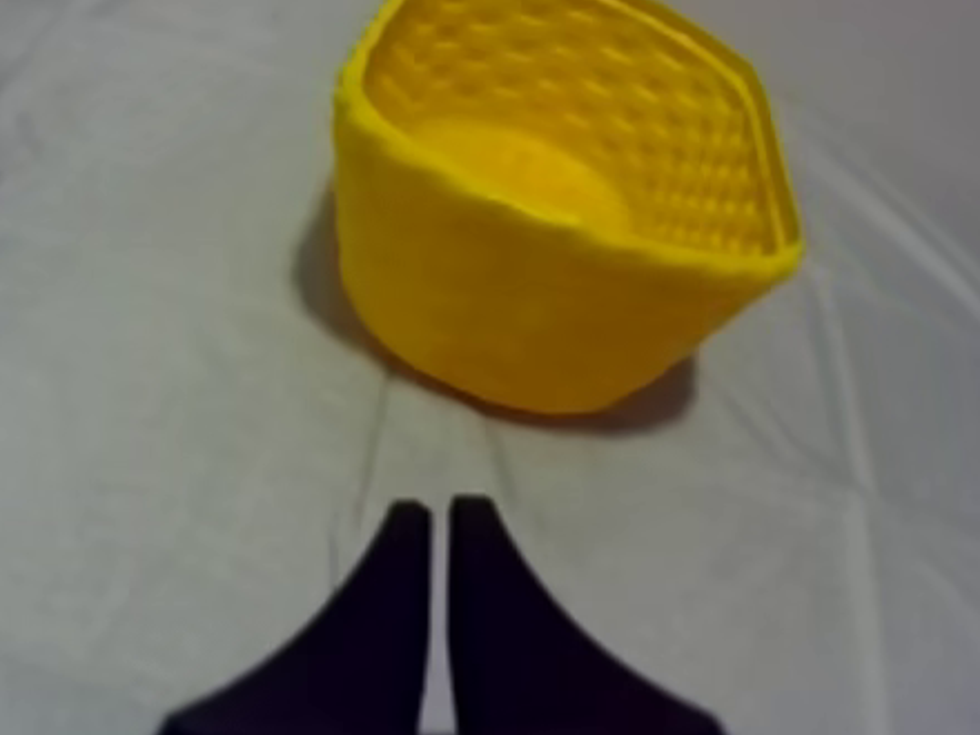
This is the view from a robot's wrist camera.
What's the minimum gripper opening that fits around the yellow plastic basket located at (524, 266)? Roughly is fine.
16 centimetres
Report the depth value at the yellow plastic basket located at (524, 266). Roughly is fine.
28 centimetres
